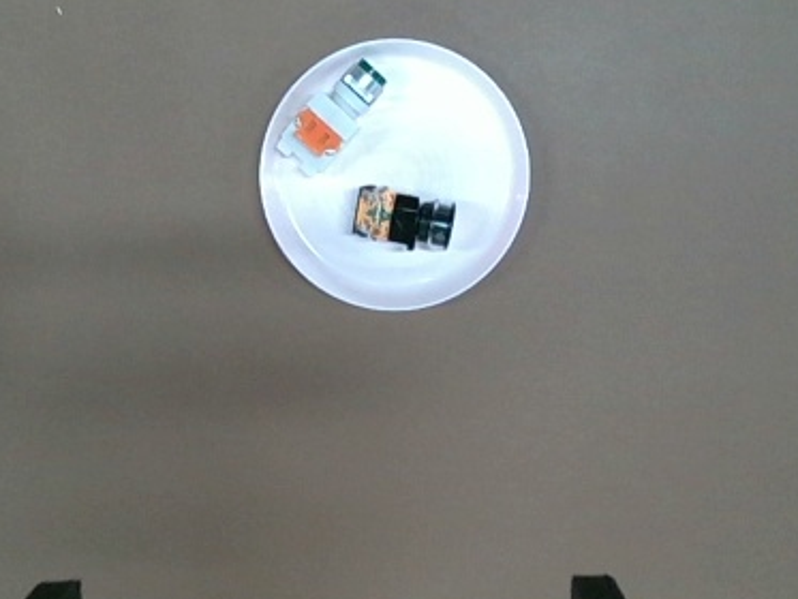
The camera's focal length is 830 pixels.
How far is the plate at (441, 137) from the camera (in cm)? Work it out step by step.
Physical size: about 18.4 cm
Edges: (394, 39), (394, 309)
Size in the image = 309 - 39 = 270 px
Depth = focal length * physical size / size in the image = 830 * 18.4 / 270 = 56.6 cm
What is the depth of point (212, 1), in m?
0.56
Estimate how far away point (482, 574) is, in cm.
63.6
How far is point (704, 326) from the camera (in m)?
0.60
